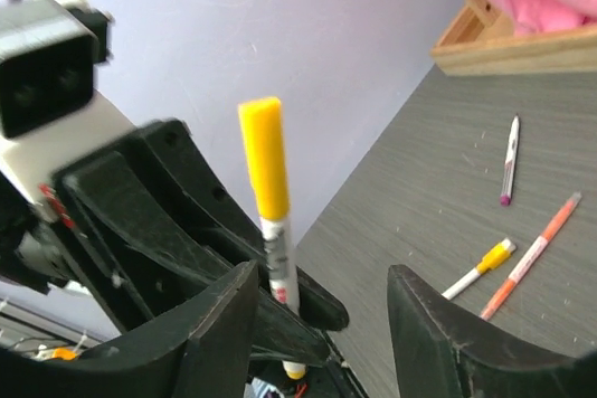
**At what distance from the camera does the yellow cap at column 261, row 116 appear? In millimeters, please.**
128 mm

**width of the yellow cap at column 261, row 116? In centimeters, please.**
1.2 cm

